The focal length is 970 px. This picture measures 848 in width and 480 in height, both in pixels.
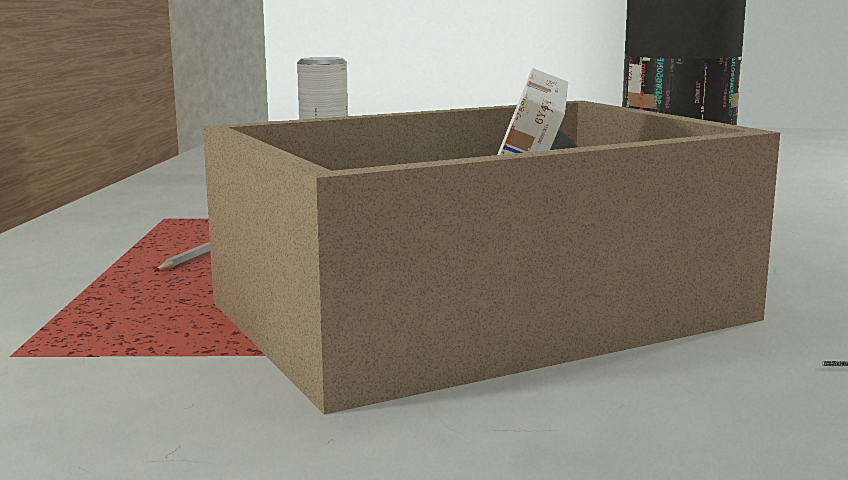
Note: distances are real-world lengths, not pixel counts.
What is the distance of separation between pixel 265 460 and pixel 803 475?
23.7cm

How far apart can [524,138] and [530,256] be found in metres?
0.072

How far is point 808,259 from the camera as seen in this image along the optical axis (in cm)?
75.4

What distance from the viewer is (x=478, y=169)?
1.616ft

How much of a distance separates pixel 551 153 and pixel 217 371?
219 mm

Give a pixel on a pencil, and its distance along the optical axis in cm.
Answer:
(185,258), 74.0 cm

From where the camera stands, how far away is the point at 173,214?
914 mm

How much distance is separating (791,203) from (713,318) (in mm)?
407

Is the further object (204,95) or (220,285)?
(204,95)

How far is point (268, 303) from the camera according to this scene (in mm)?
543

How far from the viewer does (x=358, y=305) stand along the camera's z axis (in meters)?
0.478

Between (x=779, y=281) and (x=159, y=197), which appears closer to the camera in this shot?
(x=779, y=281)

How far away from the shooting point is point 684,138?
22.22 inches

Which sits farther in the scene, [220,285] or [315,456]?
[220,285]

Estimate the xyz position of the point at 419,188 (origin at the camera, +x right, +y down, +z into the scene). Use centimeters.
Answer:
(-0.2, -2.5, 47.9)

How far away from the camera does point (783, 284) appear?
0.691m

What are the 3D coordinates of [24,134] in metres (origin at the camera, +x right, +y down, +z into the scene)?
(-0.469, -0.124, 1.136)

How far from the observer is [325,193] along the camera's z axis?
0.456 metres
